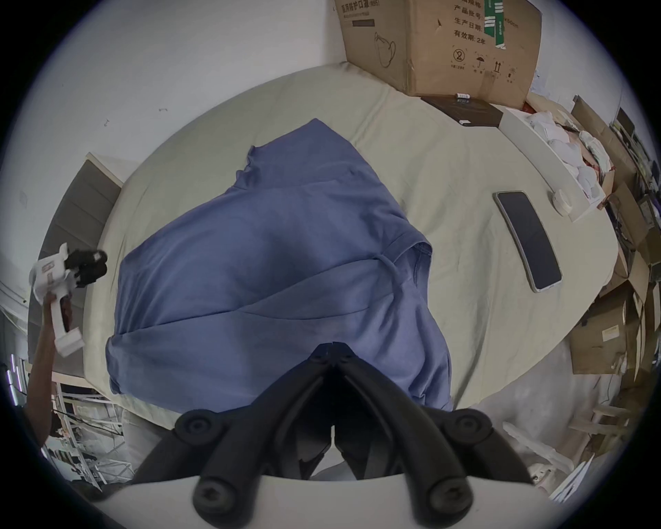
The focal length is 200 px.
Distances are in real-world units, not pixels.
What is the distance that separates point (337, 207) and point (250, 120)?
0.439m

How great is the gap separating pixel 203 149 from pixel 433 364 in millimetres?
685

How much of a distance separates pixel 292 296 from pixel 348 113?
395 mm

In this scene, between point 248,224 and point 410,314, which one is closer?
point 410,314

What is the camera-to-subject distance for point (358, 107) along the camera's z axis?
34.7 centimetres

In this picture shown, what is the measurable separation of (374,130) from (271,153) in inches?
7.56

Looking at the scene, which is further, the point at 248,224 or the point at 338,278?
the point at 248,224

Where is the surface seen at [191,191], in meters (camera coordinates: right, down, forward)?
(-0.305, -0.161, 0.341)

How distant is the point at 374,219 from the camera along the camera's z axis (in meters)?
0.231

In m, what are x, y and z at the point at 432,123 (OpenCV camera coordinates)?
(0.208, -0.288, 0.294)

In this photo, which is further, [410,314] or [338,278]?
[338,278]

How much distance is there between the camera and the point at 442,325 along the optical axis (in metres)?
0.176

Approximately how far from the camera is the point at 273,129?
0.365 metres

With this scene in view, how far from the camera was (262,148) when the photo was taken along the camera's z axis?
1.052 ft

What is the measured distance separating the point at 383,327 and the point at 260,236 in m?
0.184

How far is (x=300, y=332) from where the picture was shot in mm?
199

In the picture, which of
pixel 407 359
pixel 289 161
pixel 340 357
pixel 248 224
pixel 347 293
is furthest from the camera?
pixel 289 161

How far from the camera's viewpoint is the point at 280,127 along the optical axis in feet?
1.189

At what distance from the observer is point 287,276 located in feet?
0.746

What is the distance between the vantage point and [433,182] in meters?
0.241

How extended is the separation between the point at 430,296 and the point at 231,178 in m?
0.380

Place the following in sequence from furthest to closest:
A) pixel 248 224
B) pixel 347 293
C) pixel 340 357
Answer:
pixel 248 224 > pixel 347 293 > pixel 340 357

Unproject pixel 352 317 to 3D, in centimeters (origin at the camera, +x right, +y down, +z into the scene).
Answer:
(2.2, 5.3, 19.5)
